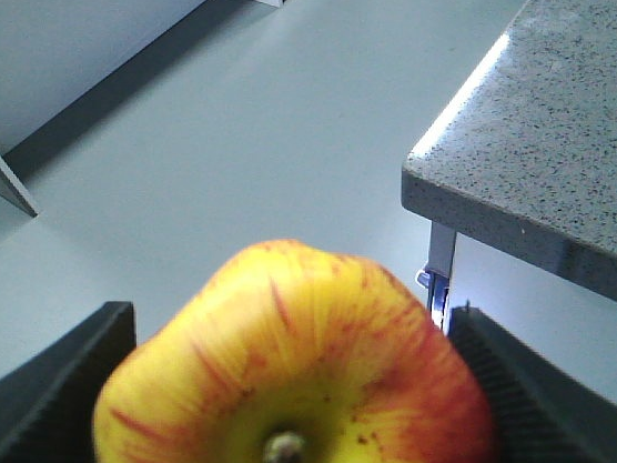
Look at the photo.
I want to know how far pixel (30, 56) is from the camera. roughly 65in
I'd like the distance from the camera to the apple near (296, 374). roughly 3in
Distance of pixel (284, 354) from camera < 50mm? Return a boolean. false
